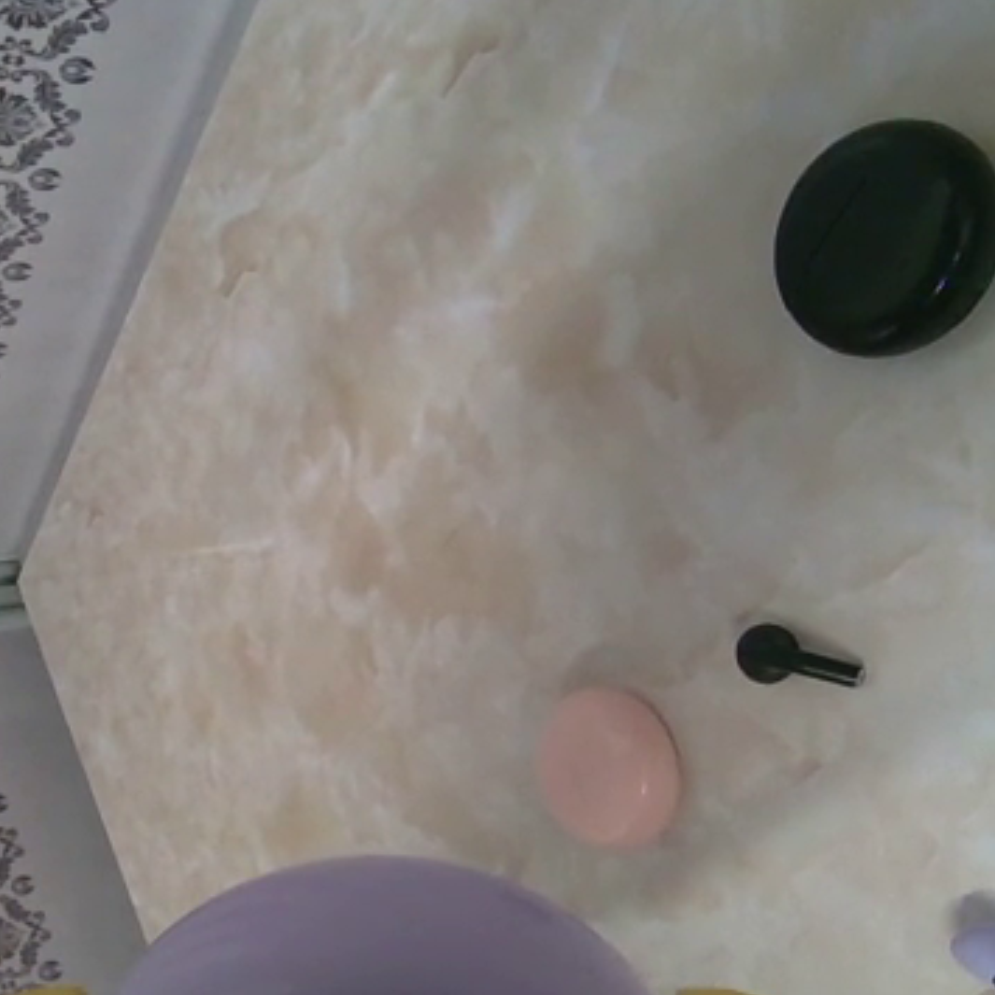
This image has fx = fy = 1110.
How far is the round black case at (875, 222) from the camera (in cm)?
24.4
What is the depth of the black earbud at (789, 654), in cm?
27.2
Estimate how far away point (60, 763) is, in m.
0.79
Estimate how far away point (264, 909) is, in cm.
7.9
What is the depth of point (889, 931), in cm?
27.9
